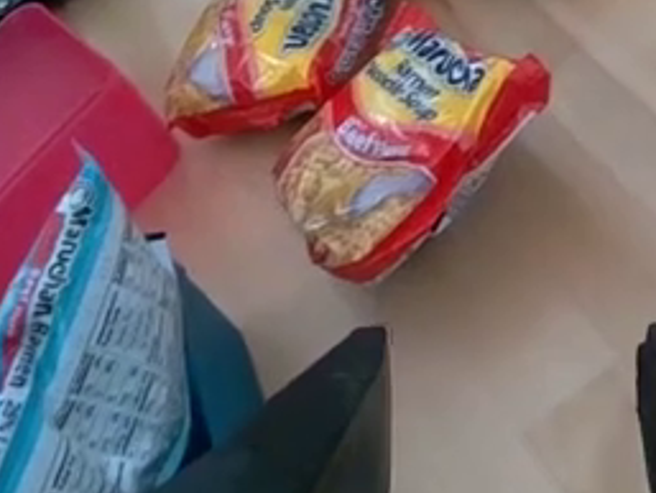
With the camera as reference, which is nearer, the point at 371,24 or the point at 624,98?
the point at 624,98

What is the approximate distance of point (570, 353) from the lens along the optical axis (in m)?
0.32

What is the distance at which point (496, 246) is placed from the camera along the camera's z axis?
35.5 centimetres

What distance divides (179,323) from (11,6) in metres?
0.39

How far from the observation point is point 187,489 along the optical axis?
0.07 metres

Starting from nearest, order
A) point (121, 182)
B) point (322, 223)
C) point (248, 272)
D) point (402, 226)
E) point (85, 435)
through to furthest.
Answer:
1. point (85, 435)
2. point (402, 226)
3. point (322, 223)
4. point (248, 272)
5. point (121, 182)

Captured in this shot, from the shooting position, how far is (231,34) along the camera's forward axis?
0.44 meters

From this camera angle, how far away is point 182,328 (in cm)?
32.2

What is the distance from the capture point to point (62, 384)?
275 millimetres

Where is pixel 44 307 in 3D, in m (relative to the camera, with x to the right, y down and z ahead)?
(-0.087, 0.019, 0.276)

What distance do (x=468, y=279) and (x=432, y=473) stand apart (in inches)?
3.29

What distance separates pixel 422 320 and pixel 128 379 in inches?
5.03

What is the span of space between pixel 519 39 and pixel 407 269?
13.2 centimetres

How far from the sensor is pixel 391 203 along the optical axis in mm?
310

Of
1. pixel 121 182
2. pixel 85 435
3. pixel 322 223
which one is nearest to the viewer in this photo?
pixel 85 435

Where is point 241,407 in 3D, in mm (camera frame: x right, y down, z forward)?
(-34, 65, 346)

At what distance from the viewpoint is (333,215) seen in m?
0.34

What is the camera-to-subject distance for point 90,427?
0.28m

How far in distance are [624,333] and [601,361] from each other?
0.01 metres

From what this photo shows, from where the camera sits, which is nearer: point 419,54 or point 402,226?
point 402,226

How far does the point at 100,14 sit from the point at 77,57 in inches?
5.75

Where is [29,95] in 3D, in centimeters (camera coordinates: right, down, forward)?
(-16.5, -8.5, 49.1)

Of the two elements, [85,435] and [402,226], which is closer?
[85,435]
